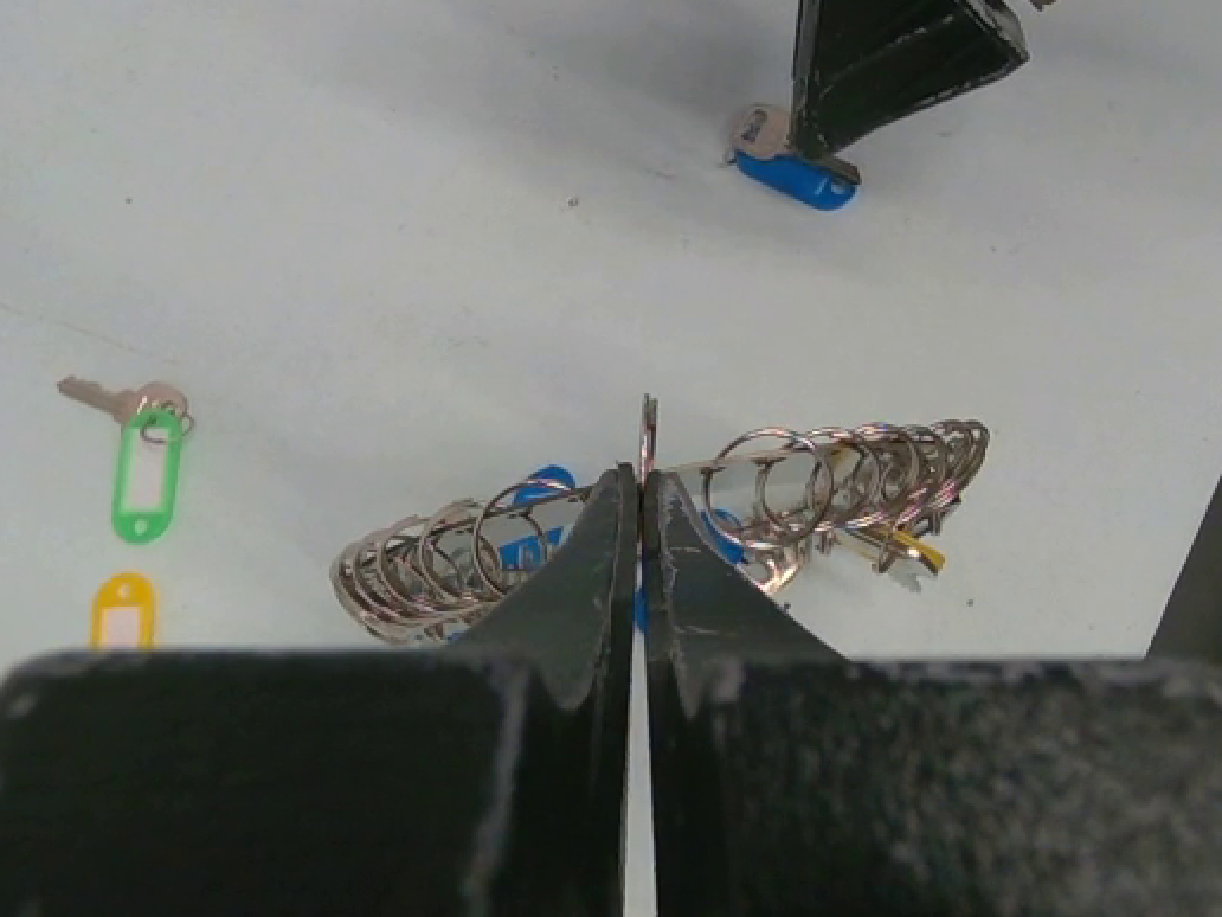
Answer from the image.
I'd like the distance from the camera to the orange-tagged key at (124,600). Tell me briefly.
Close to 32.3cm.
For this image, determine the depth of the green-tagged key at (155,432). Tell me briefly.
It's about 34.0cm away.
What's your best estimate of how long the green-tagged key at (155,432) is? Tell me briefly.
Somewhere around 5.0cm.
